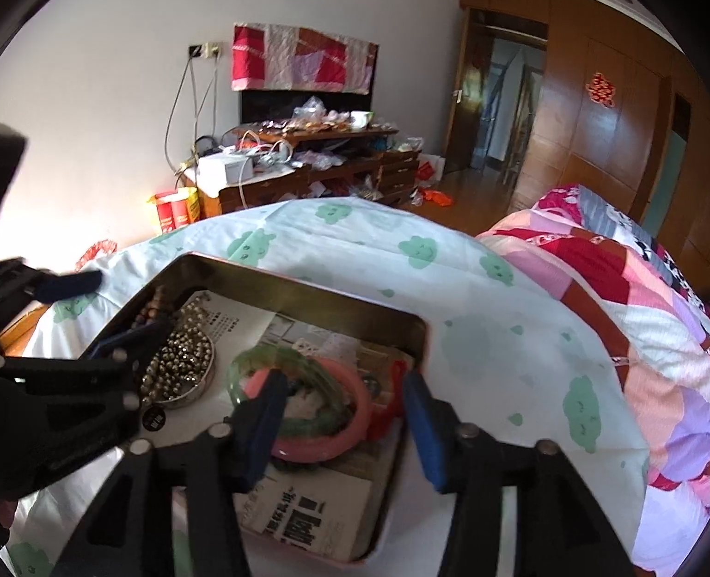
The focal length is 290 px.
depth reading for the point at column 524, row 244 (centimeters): 48
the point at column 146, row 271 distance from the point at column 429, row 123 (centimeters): 281
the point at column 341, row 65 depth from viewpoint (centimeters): 126
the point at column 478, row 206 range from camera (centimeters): 237
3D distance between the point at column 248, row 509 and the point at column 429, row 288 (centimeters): 24
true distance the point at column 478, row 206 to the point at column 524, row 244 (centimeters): 216
